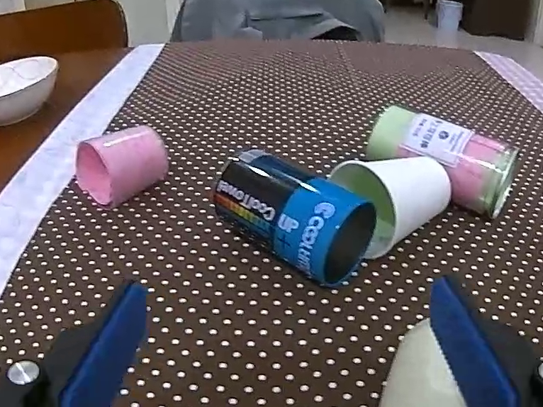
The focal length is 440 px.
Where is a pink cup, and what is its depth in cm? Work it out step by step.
Location: (118, 161)
Opposite edges: (112, 133), (129, 199)
Size in pixels = √((129 - 112)² + (199 - 133)²) = 68 px
Physical size ≈ 6.0 cm
Depth = focal length × physical size / size in pixels = 440 × 6.0 / 68 = 38.8 cm
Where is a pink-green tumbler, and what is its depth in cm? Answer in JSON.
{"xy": [452, 155], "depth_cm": 35.3}
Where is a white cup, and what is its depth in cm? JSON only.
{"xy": [395, 190], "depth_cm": 29.5}
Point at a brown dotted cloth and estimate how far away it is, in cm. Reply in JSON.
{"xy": [253, 332], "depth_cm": 26.8}
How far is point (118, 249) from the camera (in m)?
0.333
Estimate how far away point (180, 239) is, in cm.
34.4
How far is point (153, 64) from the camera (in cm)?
70.0
